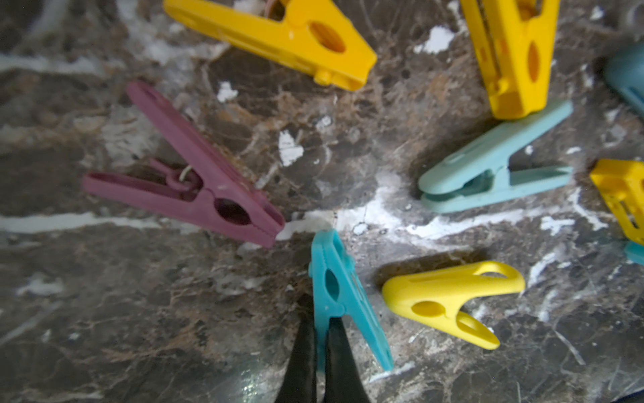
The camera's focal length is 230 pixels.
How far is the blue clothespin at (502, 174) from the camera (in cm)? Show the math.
Real size: about 2.5 cm
Opposite edges: (491, 130), (509, 199)
Size in the image = sqrt((509 - 491)^2 + (199 - 130)^2) = 71 px
Distance = focal length * real size / size in the image = 230 * 2.5 / 71 = 8.1 cm
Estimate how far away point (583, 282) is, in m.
0.122
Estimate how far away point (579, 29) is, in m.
0.087
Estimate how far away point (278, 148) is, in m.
0.078
